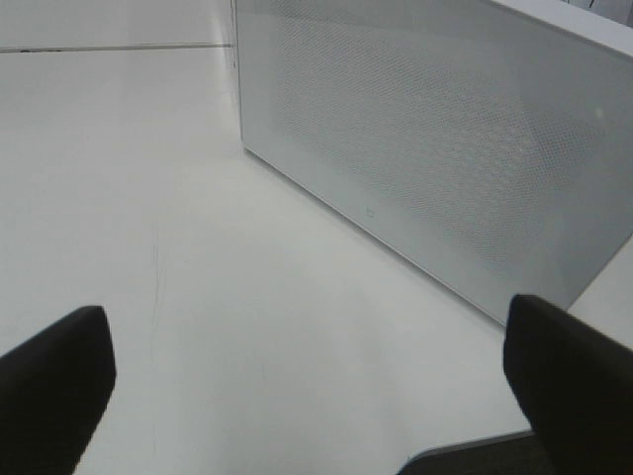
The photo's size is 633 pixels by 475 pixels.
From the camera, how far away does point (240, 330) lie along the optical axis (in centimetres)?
40.4

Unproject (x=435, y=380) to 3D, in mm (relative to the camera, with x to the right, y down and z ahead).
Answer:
(95, 129, 385)

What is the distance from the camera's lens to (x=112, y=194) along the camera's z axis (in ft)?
1.633

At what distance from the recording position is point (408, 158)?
1.233 feet

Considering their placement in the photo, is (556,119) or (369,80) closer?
(556,119)

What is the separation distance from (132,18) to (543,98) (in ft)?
2.160

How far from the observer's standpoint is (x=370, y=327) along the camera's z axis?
1.355ft

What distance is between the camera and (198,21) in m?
0.747

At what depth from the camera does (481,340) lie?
1.345 feet

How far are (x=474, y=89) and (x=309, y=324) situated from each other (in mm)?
225

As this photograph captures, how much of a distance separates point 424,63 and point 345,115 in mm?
93

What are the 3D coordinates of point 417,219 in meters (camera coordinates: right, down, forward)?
(0.086, 0.003, 0.409)

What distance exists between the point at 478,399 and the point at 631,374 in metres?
0.324

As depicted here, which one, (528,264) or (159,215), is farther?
(159,215)

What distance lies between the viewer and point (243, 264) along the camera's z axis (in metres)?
0.449

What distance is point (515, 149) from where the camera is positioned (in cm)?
30.7

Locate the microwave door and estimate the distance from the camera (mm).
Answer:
(425, 148), 358 mm

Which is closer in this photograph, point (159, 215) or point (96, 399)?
point (96, 399)
